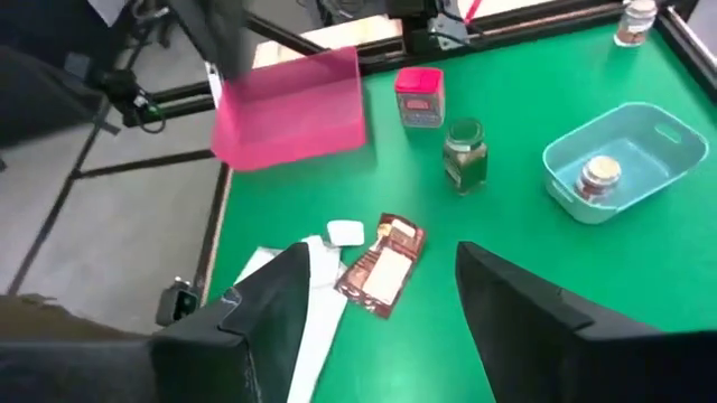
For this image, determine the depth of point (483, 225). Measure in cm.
roughly 47.3 cm

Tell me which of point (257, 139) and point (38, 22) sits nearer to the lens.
point (257, 139)

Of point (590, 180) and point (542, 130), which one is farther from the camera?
point (542, 130)

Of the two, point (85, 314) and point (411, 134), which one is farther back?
point (85, 314)

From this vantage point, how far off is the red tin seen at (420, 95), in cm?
roughly 52.8 cm

